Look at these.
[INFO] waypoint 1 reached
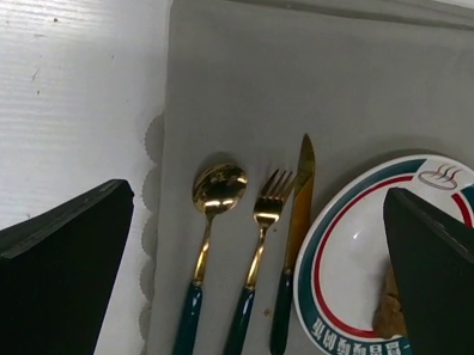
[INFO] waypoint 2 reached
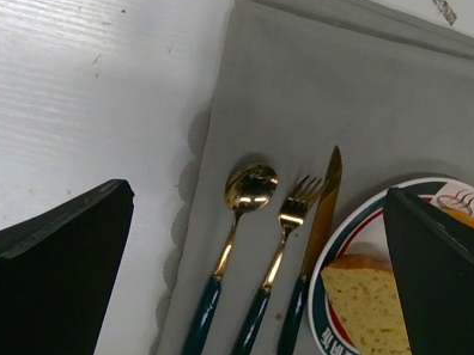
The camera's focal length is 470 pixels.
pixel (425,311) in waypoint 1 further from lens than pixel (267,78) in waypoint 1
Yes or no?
No

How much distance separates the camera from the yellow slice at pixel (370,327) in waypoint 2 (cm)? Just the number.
38.3

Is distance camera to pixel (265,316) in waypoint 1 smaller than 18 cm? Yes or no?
No

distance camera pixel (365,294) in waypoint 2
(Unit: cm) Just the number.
36.6

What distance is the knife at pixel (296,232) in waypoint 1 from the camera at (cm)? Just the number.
38.5

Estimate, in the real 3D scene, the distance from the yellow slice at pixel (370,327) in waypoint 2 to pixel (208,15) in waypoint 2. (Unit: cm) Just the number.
27.5

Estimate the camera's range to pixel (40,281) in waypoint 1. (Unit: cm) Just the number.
9.8

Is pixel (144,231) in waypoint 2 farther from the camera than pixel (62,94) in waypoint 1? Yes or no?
Yes

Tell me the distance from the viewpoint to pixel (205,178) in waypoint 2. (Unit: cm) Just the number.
35.1

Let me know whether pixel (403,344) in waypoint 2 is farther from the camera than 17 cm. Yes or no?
Yes

